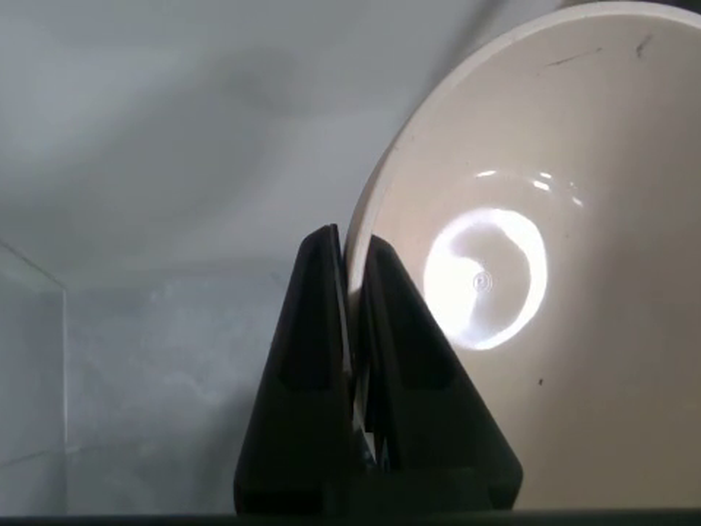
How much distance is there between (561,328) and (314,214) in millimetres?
374

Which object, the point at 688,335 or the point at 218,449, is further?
the point at 218,449

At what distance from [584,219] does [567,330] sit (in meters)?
0.04

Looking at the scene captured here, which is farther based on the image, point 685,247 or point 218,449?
point 218,449

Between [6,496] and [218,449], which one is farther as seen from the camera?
[218,449]

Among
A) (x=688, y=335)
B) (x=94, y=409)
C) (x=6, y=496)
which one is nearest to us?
(x=688, y=335)

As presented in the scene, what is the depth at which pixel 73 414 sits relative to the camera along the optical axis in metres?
0.65

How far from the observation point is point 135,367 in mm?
690

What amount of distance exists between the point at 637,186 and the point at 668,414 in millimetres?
80

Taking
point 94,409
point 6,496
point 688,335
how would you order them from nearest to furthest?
point 688,335 → point 6,496 → point 94,409

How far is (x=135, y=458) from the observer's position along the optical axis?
66.5cm

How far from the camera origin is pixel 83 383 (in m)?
0.66

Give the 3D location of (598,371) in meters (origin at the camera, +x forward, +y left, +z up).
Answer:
(0.186, -0.093, -0.041)

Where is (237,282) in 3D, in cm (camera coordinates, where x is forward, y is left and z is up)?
(76.4, 18.4, -3.2)

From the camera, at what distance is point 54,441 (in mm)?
607

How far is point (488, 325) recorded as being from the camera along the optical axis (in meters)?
0.19

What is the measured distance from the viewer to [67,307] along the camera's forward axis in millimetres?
670

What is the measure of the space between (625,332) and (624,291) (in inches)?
0.60

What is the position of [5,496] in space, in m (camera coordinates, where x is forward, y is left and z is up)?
(0.472, 0.367, -0.248)

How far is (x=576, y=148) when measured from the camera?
175 millimetres

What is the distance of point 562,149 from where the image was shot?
0.17 m

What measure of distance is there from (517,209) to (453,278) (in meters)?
0.04

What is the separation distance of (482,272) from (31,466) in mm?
604
